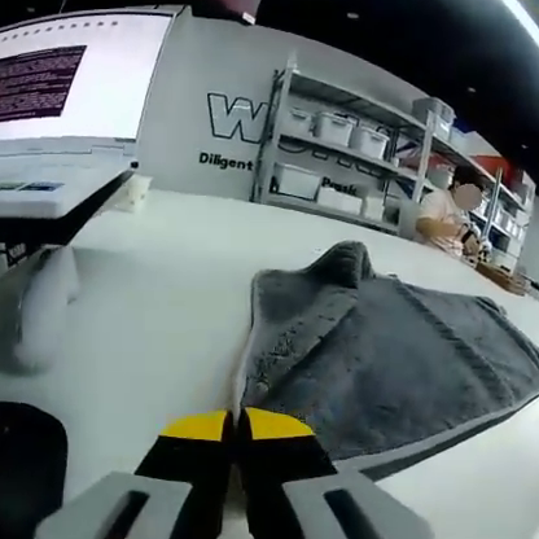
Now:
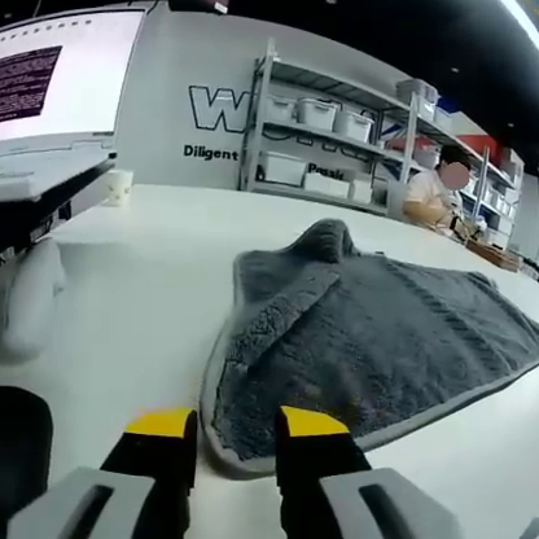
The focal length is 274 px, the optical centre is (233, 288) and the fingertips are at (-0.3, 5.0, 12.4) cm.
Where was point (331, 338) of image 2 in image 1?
[347, 363]
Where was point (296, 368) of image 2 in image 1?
[314, 391]
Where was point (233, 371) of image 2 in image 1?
[255, 388]
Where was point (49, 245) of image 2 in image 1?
[64, 253]
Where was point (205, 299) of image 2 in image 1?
[220, 316]
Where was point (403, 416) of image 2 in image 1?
[412, 440]
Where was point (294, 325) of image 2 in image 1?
[313, 349]
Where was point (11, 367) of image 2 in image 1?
[21, 377]
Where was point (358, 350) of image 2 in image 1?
[372, 375]
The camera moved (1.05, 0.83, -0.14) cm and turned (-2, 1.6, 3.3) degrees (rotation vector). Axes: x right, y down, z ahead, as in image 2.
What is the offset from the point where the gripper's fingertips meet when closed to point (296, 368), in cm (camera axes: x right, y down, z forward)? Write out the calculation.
Match in image 1: (314, 391)
Lens distortion: too large to triangulate
Depth ≈ 17.6 cm
Right of the camera ≈ 4.2 cm
Down from the camera ≈ 5.4 cm
From the fingertips = (right, down, depth) − fingertips = (4.2, 5.4, 17.6) − (-0.3, 5.0, 12.4) = (4.5, 0.4, 5.2) cm
Would the fingertips close on that exact spot? no
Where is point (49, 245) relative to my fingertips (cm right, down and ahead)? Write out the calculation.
Match in image 1: (64, 253)
Lens distortion: too large to triangulate
Depth ≈ 20.5 cm
Right of the camera ≈ -16.6 cm
Down from the camera ≈ -3.9 cm
From the fingertips = (right, down, depth) − fingertips = (-16.6, -3.9, 20.5) − (-0.3, 5.0, 12.4) = (-16.3, -8.9, 8.1) cm
Would the fingertips close on that exact spot? no
